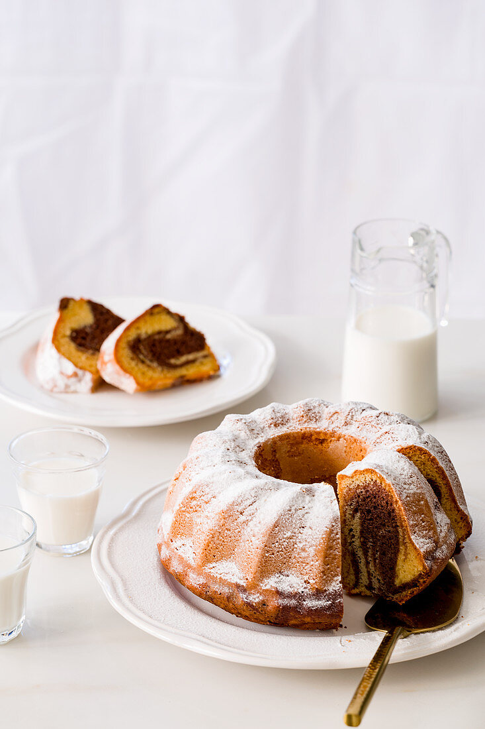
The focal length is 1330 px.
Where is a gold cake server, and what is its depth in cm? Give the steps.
Location: (405, 625)
Endpoints: (344, 720), (457, 565)
Span in pixels = √((457 − 344)² + (720 − 565)²) = 192 px
Physical span ≈ 12.6 cm
Distance from the camera = focal length × physical span / span in pixels = 1330 × 12.6 / 192 = 87.3 cm
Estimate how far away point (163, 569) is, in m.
0.927
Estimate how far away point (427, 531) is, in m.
0.894
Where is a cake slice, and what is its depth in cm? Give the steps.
Location: (391, 529)
Endpoints: (376, 451), (404, 602)
Span in pixels = √((404 − 376)² + (602 − 451)²) = 154 px
Physical span ≈ 10.3 cm
Distance from the camera = focal length × physical span / span in pixels = 1330 × 10.3 / 154 = 89.0 cm
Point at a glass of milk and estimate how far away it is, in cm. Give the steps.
Location: (396, 315)
Endpoints: (392, 410), (400, 219)
Span in pixels = √((400 − 392)² + (410 − 219)²) = 191 px
Physical span ≈ 17.7 cm
Distance from the camera = focal length × physical span / span in pixels = 1330 × 17.7 / 191 = 123.3 cm
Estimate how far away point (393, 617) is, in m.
0.874
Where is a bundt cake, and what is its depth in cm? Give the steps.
Location: (297, 515)
Endpoints: (159, 531), (461, 491)
Span in pixels = √((461 − 159)² + (531 − 491)²) = 305 px
Physical span ≈ 20.7 cm
Distance from the camera = focal length × physical span / span in pixels = 1330 × 20.7 / 305 = 90.3 cm
